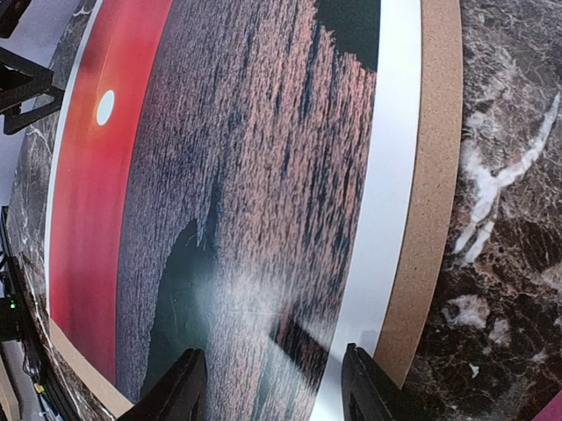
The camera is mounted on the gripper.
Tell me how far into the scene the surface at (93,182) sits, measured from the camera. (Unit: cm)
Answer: The camera is 18.6 centimetres from the surface at (93,182).
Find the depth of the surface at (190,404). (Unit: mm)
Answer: It's 76 millimetres away.
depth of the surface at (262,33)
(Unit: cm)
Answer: Its depth is about 12.0 centimetres.
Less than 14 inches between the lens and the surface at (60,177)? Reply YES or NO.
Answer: YES
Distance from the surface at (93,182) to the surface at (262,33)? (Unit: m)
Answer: Close to 0.151 metres.
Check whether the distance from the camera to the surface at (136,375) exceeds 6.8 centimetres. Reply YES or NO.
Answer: YES
